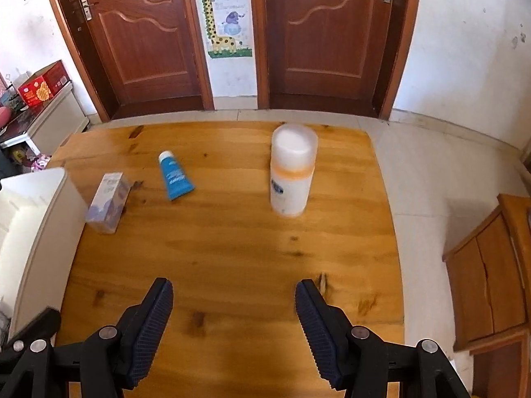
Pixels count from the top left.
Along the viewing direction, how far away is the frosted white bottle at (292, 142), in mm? Maybe 224 mm.
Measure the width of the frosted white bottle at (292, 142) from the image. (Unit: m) roughly 0.044 m
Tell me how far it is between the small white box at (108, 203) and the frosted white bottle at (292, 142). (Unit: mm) 246 mm
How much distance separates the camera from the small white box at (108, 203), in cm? Somewhere near 30.9 cm.
